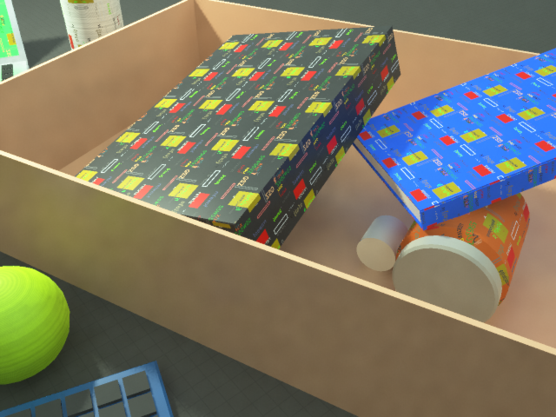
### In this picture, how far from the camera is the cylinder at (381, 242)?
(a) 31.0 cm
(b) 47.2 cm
b

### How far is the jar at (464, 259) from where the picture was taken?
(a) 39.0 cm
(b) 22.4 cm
a

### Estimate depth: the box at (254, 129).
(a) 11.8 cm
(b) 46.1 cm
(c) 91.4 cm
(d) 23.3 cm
b

